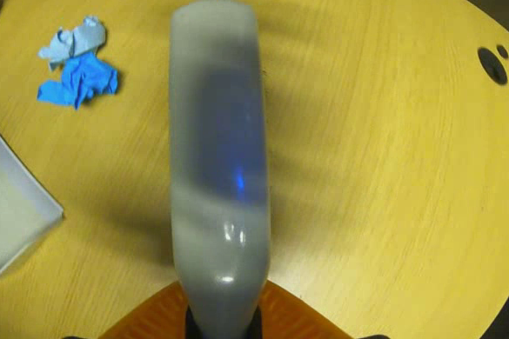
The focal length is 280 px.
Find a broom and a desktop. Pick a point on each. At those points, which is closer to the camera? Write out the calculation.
Broom: pixel (217, 168), depth: about 9.2 cm
Desktop: pixel (398, 168), depth: about 17.3 cm
Depths: 9.2 < 17.3
Closer: broom
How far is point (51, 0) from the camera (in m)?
0.21
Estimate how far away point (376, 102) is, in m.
0.18
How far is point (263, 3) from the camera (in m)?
0.20
